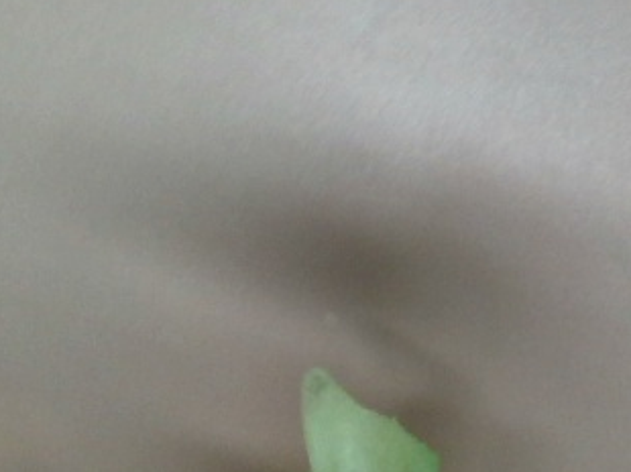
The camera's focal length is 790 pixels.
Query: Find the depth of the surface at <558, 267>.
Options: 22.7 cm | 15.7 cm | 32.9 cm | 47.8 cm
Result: 22.7 cm
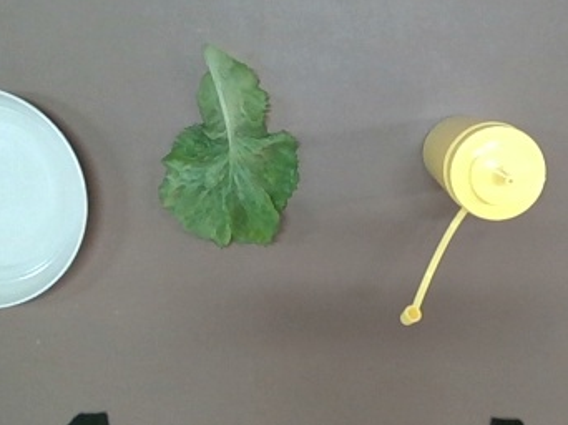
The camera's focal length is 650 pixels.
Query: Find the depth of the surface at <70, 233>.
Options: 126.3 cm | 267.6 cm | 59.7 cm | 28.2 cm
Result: 59.7 cm
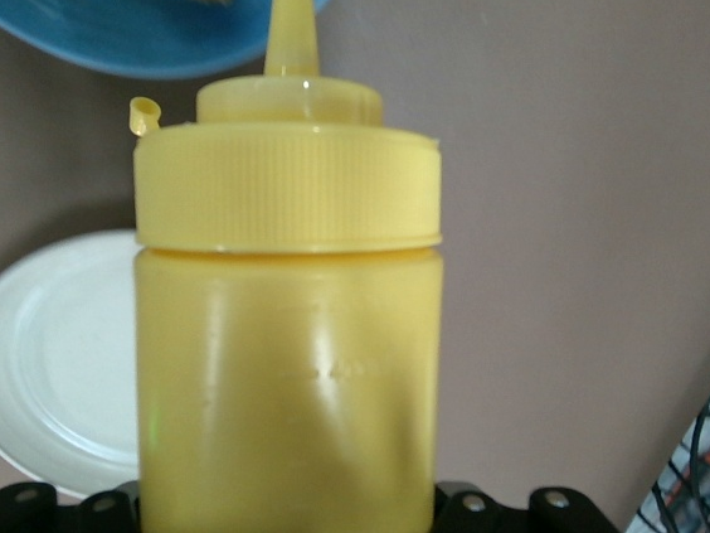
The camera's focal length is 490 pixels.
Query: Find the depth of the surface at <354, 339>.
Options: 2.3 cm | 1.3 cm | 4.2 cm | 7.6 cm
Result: 7.6 cm
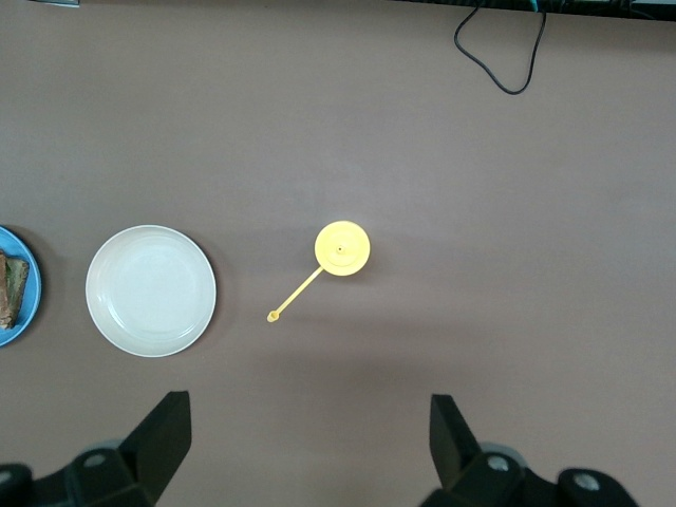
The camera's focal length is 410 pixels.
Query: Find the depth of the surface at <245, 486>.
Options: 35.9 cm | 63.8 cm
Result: 63.8 cm
